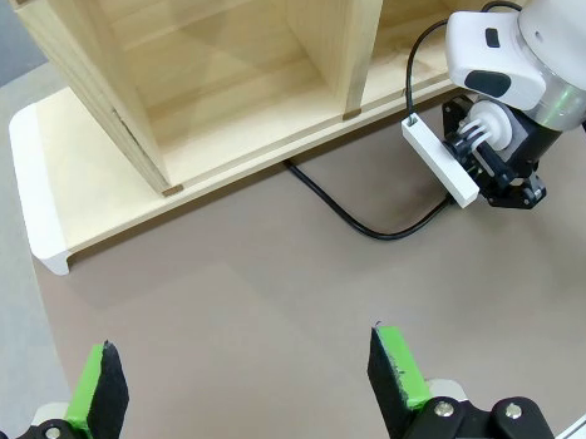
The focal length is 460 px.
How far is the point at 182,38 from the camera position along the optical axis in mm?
465

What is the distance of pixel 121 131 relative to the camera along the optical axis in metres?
0.301

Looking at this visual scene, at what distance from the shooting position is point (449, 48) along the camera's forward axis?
11.83 inches

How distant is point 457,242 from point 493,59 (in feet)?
0.769

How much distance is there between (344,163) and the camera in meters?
0.494

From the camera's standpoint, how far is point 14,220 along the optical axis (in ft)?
4.178

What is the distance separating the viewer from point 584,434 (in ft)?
1.716

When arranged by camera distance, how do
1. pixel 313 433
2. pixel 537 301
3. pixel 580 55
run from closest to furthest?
pixel 580 55 < pixel 313 433 < pixel 537 301

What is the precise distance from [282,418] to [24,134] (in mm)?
423

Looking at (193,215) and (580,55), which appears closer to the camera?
(580,55)

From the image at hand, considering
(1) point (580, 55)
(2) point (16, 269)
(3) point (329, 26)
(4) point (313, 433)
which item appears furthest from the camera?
(2) point (16, 269)

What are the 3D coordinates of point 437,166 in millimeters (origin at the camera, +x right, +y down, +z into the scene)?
(102, -37, 310)

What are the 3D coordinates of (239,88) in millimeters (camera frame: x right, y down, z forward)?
(-54, -133, 446)

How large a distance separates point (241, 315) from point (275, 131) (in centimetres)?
18.6

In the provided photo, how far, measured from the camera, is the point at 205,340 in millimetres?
445

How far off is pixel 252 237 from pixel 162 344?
0.479 feet

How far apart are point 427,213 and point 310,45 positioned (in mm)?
215

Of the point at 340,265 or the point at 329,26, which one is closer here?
the point at 329,26

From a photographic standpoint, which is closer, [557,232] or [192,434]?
[192,434]

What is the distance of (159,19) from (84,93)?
9.11 inches

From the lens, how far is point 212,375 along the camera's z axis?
43.5cm

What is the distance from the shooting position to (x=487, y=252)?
0.464 m

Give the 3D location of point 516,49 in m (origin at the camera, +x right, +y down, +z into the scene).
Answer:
(0.157, -0.117, 0.277)
